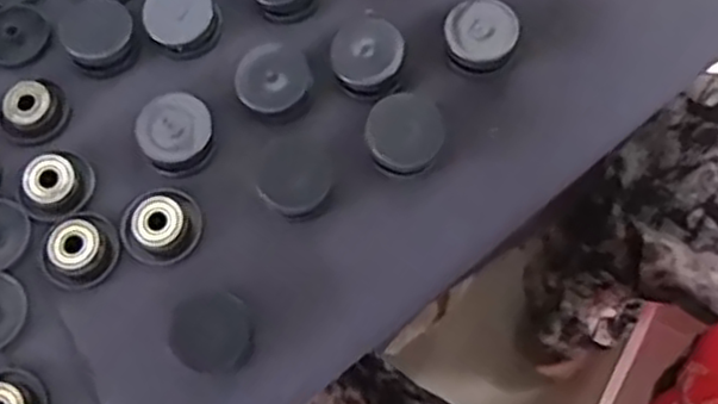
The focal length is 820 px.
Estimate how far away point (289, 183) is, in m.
0.350
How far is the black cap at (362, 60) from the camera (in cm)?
37.7
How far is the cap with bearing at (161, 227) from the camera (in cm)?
35.6
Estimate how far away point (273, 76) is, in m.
0.369
